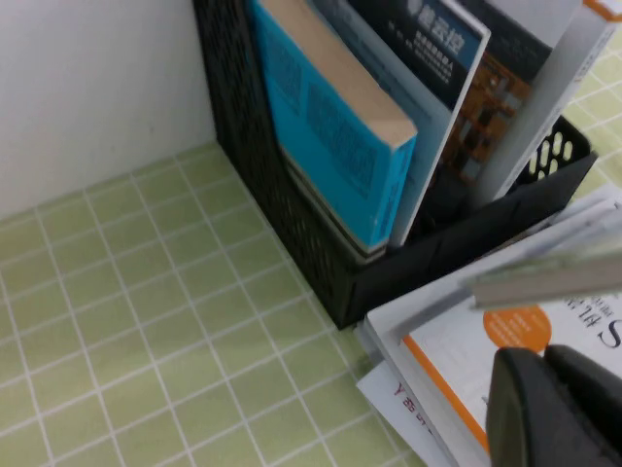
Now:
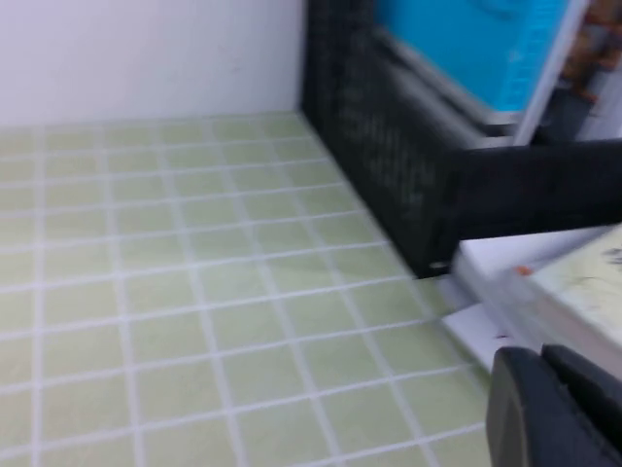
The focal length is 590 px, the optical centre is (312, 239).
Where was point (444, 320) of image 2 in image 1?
[357, 385]
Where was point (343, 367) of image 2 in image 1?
[287, 437]
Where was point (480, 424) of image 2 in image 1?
[391, 464]
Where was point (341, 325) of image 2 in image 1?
[282, 395]
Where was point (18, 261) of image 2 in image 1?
[17, 394]
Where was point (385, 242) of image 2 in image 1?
[309, 294]
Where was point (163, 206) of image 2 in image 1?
[118, 300]
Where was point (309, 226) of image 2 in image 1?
[245, 291]
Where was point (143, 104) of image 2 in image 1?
[73, 182]
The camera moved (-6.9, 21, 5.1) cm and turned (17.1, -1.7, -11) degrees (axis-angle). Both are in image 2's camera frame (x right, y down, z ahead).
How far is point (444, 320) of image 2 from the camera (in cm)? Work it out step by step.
Same point in image 1: (357, 385)
Lens distortion: small
Without the rotation = (357, 385) rotated by (-17.1, 1.7, 11) degrees = (331, 602)
Parallax in y = 602 - 320 = 282 px
Pixels from centre = 602 - 239 = 363 px
Depth = (focal length · move down - pixels from centre · move ahead) / parallax = (590 · 21 - 363 · 5.1) / 282 = (12390 - 1851.3) / 282 = 10538.7 / 282 = 37.4 cm
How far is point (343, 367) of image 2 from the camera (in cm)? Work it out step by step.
Same point in image 1: (287, 437)
Lens distortion: small
Without the rotation = (287, 437) rotated by (-17.1, 1.7, 11) degrees = (240, 652)
Parallax in y = 652 - 367 = 285 px
Pixels from centre = 652 - 239 = 413 px
Depth = (focal length · move down - pixels from centre · move ahead) / parallax = (590 · 21 - 413 · 5.1) / 285 = (12390 - 2106.3) / 285 = 10283.7 / 285 = 36.1 cm
